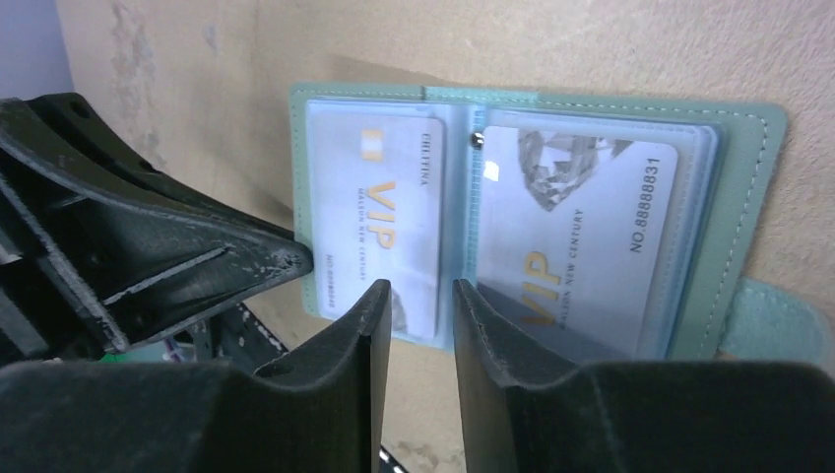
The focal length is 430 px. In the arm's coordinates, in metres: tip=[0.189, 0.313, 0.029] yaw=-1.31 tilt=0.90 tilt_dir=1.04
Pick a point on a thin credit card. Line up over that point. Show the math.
Thin credit card: at (375, 152)
Going straight down, the gripper lands at: (438, 279)
Error right in the picture ≈ -0.025 m
Error up in the picture ≈ 0.044 m
Picture right, in the arm's axes = (cos(yaw), sin(yaw)) = (cos(-1.31), sin(-1.31)) = (0.258, -0.966)
Picture up, in the arm's axes = (-sin(yaw), cos(yaw)) = (0.966, 0.258)
Move = error right · picture right + error up · picture up = -0.025 · (0.258, -0.966) + 0.044 · (0.966, 0.258) = (0.036, 0.036) m
New position = tip + move = (0.189, 0.313) + (0.036, 0.036) = (0.225, 0.349) m
Distance to move = √(0.036² + 0.036²) = 0.051 m
Lined up before the move (within 0.02 m)? 0.051 ≥ 0.02, so no
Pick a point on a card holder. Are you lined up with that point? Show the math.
Card holder: at (726, 133)
Going straight down, the gripper lands at: (438, 279)
Error right in the picture ≈ 0.078 m
Error up in the picture ≈ 0.054 m
Picture right, in the arm's axes = (cos(yaw), sin(yaw)) = (cos(-1.31), sin(-1.31)) = (0.258, -0.966)
Picture up, in the arm's axes = (-sin(yaw), cos(yaw)) = (0.966, 0.258)
Move = error right · picture right + error up · picture up = 0.078 · (0.258, -0.966) + 0.054 · (0.966, 0.258) = (0.072, -0.061) m
New position = tip + move = (0.189, 0.313) + (0.072, -0.061) = (0.261, 0.252) m
Distance to move = √(0.072² + (-0.061)²) = 0.094 m
Lined up (within 0.02 m)? 0.094 ≥ 0.02, so no
